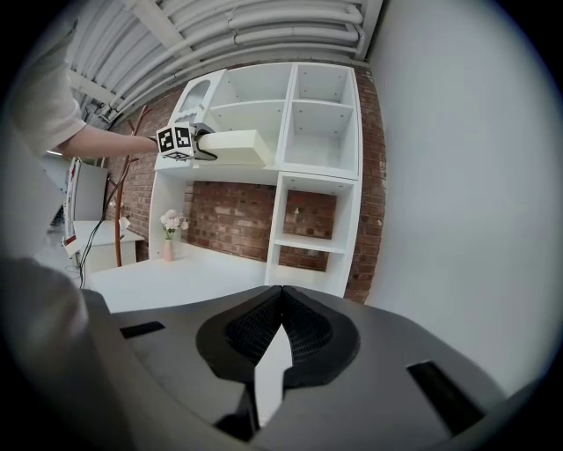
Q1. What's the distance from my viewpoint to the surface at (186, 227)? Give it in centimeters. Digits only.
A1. 65

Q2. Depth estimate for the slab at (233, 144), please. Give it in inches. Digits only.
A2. 13

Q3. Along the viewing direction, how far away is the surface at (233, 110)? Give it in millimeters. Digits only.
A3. 513

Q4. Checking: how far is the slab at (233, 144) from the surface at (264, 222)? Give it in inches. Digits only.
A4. 20

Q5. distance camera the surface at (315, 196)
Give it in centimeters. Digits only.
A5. 74

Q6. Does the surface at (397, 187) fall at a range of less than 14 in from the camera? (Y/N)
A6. N

